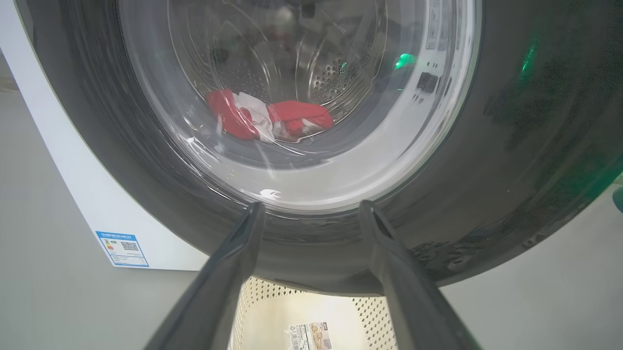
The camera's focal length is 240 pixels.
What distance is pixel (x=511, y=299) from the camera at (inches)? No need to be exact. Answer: I'd estimate 27 inches.
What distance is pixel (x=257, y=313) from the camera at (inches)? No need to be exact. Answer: I'd estimate 19 inches.
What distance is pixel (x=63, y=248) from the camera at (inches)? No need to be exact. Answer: I'd estimate 18 inches.
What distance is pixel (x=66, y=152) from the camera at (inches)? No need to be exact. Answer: I'd estimate 12 inches.
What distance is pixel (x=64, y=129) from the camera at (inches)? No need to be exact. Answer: I'd estimate 11 inches.
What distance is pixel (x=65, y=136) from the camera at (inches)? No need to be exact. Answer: I'd estimate 11 inches.
